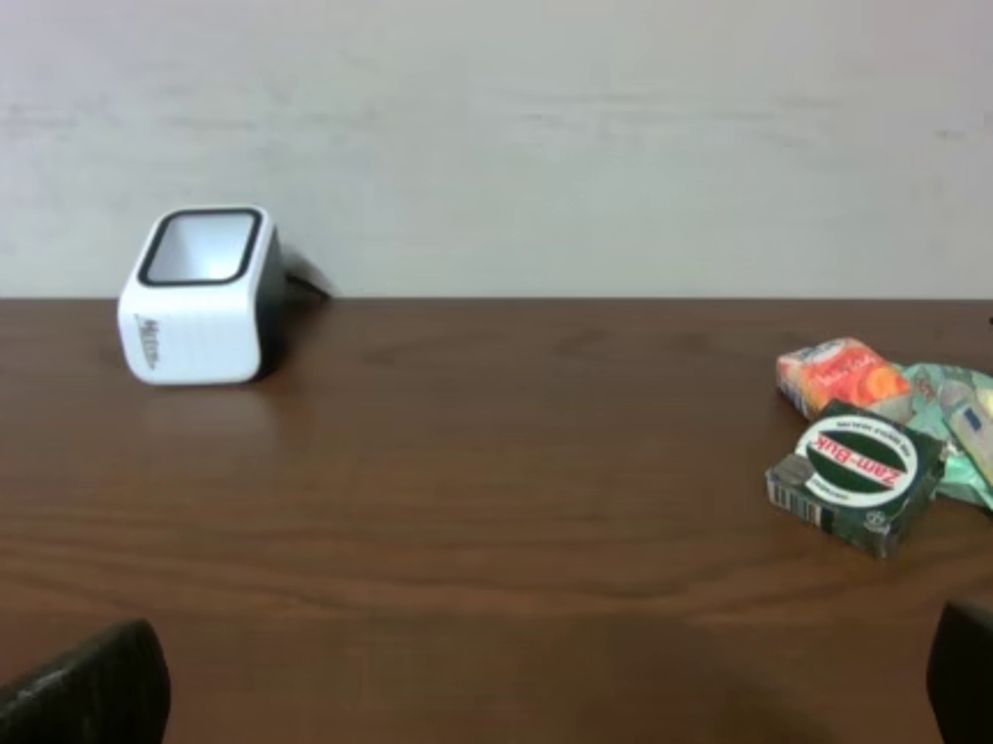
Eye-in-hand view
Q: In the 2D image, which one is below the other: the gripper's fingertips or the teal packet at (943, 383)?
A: The gripper's fingertips
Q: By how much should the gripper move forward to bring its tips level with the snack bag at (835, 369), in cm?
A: 34 cm
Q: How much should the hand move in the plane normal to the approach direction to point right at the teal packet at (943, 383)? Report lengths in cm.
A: Right by 23 cm / down by 9 cm
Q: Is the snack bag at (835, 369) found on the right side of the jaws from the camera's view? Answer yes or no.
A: Yes
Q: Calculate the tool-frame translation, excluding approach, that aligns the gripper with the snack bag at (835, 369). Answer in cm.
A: Right by 17 cm / down by 9 cm
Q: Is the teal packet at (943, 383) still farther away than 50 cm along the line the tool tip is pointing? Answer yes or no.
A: No
